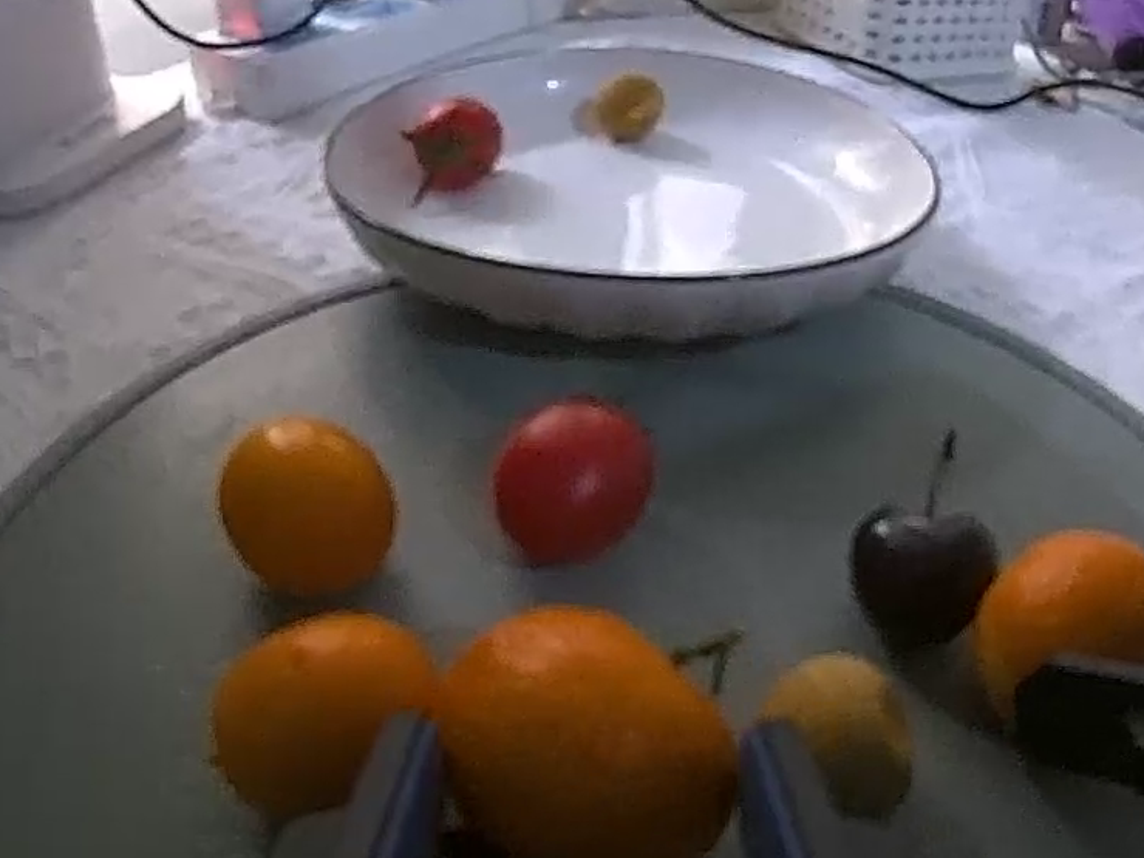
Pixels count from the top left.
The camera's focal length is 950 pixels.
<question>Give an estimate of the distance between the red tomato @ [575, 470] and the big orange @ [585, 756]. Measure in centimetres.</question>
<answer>6.9 centimetres</answer>
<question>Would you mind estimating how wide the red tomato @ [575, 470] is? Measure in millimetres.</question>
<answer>32 millimetres</answer>
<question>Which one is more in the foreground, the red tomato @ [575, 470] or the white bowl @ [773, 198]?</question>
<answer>the red tomato</answer>
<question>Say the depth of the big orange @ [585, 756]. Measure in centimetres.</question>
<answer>11.4 centimetres</answer>
